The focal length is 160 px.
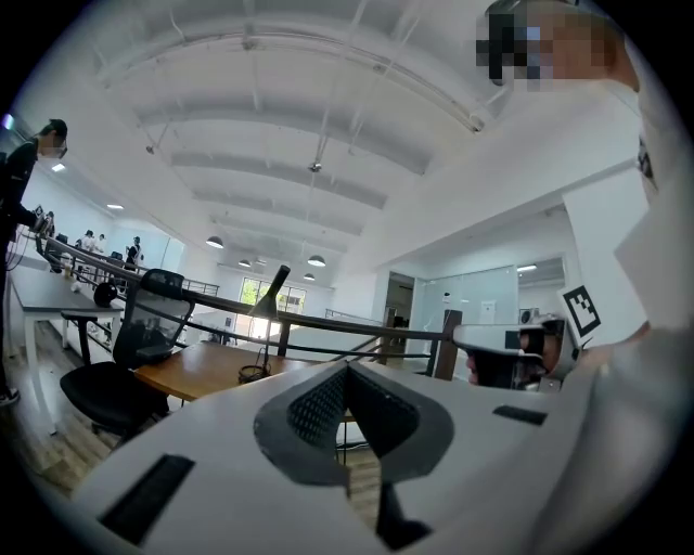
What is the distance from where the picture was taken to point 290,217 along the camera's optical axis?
4695 millimetres

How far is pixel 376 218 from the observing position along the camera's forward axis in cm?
412.7

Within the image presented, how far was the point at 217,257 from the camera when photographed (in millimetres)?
6235

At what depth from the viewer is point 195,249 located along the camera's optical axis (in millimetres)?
4907

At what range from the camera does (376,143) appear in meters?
2.21

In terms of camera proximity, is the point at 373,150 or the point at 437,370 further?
the point at 373,150

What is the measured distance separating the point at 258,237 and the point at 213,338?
538.7cm

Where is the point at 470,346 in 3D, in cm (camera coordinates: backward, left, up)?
(-14.5, -13.4, -7.3)

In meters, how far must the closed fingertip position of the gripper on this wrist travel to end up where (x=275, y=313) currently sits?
0.67

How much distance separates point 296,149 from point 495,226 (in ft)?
11.29

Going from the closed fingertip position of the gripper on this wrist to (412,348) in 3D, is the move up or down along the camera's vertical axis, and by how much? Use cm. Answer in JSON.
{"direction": "down", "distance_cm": 188.9}

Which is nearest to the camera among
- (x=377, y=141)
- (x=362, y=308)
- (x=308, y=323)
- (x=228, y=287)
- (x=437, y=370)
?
(x=308, y=323)

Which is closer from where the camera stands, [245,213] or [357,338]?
[357,338]

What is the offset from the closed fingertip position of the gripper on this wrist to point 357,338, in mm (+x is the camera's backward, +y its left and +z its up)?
(-2702, -183, -1018)

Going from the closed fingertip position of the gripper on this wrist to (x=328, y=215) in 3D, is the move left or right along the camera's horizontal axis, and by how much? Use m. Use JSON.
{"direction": "left", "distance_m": 0.568}

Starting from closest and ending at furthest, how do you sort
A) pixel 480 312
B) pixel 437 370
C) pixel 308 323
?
pixel 308 323 < pixel 437 370 < pixel 480 312

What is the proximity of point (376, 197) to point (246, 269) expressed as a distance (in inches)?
243.46

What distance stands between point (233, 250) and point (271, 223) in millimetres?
2764

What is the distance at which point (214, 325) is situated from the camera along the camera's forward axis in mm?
6811

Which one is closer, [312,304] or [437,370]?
[437,370]

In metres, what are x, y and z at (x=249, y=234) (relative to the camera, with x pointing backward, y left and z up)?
(-6.262, 4.109, 1.881)

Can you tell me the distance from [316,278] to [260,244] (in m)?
2.92

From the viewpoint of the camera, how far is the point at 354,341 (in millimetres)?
2790

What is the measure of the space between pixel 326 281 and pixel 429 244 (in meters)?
6.00

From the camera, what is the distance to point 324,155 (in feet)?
8.80

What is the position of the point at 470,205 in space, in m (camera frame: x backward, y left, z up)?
(-1.499, -1.392, 0.830)

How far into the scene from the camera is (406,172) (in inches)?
100.05
